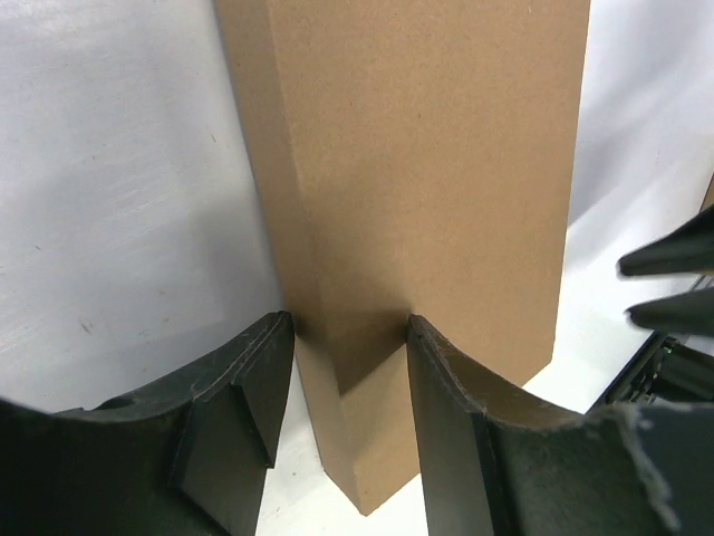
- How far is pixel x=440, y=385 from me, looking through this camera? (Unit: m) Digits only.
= 0.088
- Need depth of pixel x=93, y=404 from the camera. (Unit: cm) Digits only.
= 12.6
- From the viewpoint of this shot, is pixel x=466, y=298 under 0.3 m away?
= Yep
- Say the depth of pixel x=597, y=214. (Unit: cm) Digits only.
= 28.8
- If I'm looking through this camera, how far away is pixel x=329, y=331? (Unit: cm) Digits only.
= 13.0
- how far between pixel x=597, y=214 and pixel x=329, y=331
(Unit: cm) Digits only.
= 23.6
